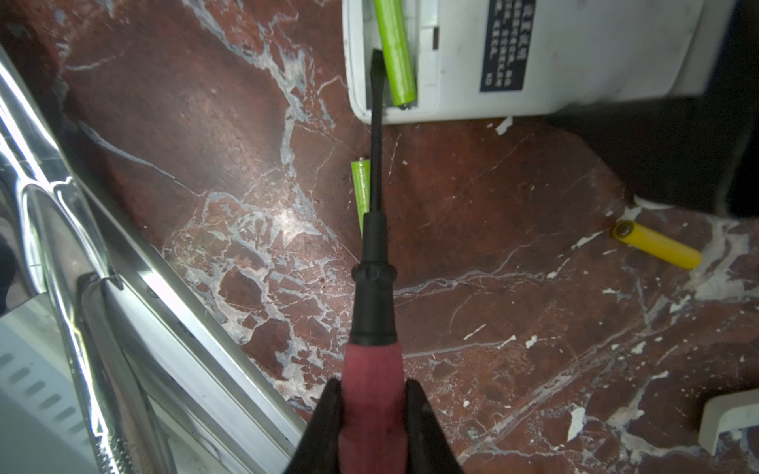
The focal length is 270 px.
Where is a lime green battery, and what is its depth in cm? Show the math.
Pixel: (359, 166)
Endpoints: (360, 160), (360, 232)
Span in pixels = 232 - 160 = 72 px
Real span ≈ 3.4 cm
Distance from the camera = focal length * real span / span in pixels = 270 * 3.4 / 72 = 12.8 cm
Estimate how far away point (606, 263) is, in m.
0.146
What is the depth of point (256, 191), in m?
0.132
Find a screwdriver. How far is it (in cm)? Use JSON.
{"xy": [372, 440], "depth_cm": 7.7}
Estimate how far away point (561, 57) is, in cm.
10.3
